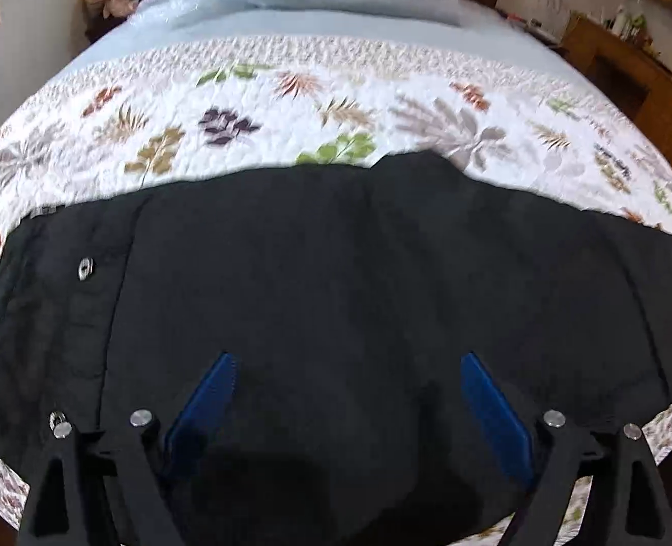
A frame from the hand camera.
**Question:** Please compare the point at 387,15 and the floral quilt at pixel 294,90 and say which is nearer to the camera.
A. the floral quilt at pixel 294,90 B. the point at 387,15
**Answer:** A.

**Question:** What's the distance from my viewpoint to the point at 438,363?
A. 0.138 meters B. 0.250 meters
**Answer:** A.

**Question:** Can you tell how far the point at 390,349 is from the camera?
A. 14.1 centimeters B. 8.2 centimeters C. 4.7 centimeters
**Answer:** A.

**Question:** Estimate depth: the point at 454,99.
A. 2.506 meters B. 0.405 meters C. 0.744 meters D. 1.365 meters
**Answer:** B.

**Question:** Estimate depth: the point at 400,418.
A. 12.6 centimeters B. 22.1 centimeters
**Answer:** A.

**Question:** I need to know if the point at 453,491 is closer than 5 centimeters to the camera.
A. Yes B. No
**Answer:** B.

